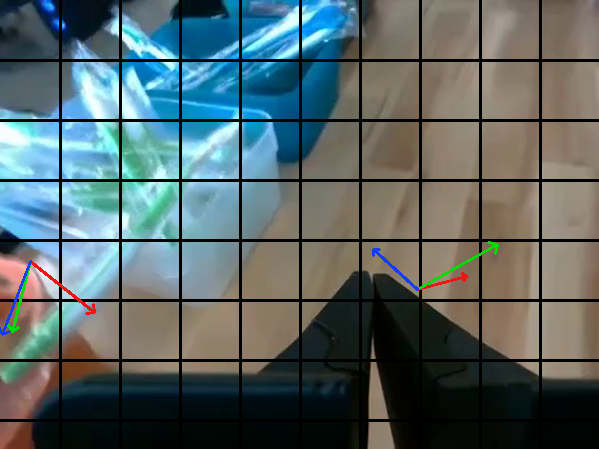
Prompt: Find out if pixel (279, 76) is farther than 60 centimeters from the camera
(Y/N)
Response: N

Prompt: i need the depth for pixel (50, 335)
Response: about 17.1 centimeters

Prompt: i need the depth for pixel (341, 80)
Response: about 40.8 centimeters

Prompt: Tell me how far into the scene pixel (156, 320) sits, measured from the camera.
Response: about 25.9 centimeters

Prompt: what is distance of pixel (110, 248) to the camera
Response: about 19.7 centimeters

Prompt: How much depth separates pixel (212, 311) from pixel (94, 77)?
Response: about 4.7 centimeters

